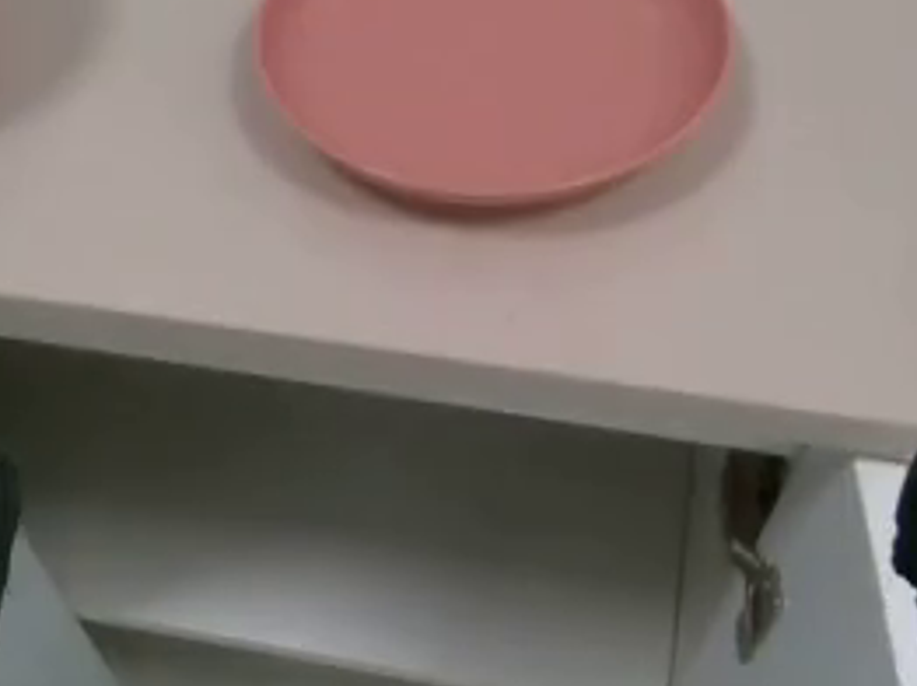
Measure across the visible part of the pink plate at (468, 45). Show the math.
Physical size ≈ 16.6 cm
Edges: (257, 45), (729, 45)
Size in pixels = 729 - 257 = 472 px
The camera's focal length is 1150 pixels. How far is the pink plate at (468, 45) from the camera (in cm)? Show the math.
Distance = focal length * physical size / size in pixels = 1150 * 16.6 / 472 = 40.4 cm
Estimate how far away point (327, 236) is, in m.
0.384
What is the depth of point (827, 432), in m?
0.342
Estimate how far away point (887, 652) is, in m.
0.328
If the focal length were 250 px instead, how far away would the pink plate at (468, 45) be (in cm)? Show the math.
Distance = focal length * physical size / size in pixels = 250 * 16.6 / 472 = 8.8 cm
